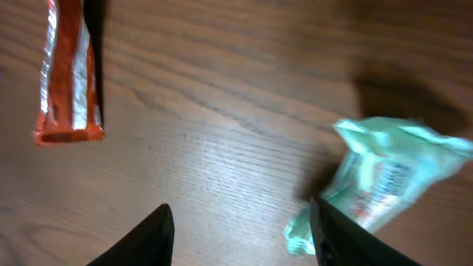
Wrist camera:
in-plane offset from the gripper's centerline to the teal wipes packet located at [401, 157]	Right: 3 in / up: 0 in.
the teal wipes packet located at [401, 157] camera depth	5 in.
